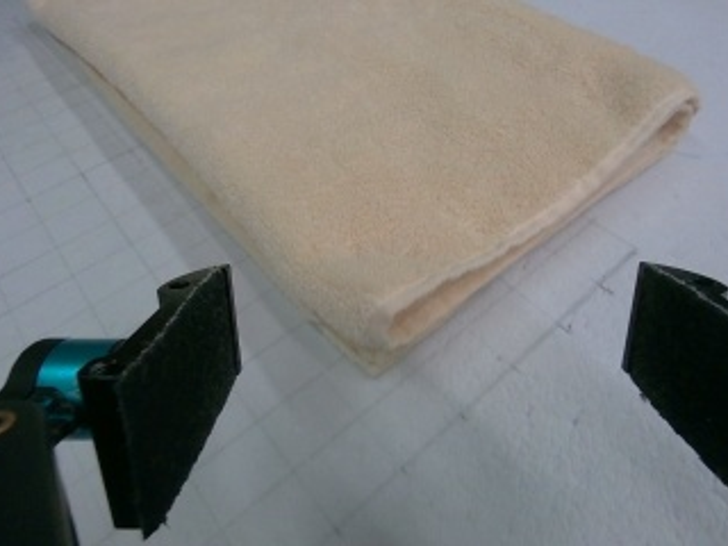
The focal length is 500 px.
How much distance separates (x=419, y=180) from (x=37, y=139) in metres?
0.197

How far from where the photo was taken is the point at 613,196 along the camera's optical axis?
199 millimetres

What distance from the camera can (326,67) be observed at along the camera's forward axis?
0.237m

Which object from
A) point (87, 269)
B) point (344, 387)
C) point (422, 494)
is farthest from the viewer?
point (87, 269)

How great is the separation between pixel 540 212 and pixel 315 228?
79 millimetres

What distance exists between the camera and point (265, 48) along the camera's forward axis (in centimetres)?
25.1

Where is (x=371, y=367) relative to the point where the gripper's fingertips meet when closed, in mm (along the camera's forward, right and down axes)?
(46, -10, 24)

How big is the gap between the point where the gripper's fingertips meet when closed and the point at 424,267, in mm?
42

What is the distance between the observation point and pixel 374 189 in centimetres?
18.0

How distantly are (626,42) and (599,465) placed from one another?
24.1 cm

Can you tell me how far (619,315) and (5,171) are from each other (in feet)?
0.889

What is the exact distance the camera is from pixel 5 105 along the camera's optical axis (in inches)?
10.70

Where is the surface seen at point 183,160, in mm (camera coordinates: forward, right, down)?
(230, -83, -52)

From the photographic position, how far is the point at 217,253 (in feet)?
0.630

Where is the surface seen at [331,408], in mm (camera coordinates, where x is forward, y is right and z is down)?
(151, -10, 41)

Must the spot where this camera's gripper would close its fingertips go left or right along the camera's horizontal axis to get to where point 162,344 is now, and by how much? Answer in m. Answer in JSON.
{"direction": "left", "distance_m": 0.042}

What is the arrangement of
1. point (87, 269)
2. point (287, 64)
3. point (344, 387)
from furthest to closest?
1. point (287, 64)
2. point (87, 269)
3. point (344, 387)

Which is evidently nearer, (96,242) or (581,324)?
(581,324)

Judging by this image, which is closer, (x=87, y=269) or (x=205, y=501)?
(x=205, y=501)

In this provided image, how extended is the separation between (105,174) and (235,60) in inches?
3.25

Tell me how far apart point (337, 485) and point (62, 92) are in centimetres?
26.5

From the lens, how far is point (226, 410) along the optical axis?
0.153 m

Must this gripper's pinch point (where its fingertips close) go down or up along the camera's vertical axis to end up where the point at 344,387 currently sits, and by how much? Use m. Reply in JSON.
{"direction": "down", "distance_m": 0.029}

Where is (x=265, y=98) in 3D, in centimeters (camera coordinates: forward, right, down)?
(22.1, -4.4, -7.7)

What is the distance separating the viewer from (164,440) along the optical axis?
2.88 inches

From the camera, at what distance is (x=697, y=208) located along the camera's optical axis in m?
0.193

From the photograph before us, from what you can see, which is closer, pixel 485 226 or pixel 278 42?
pixel 485 226
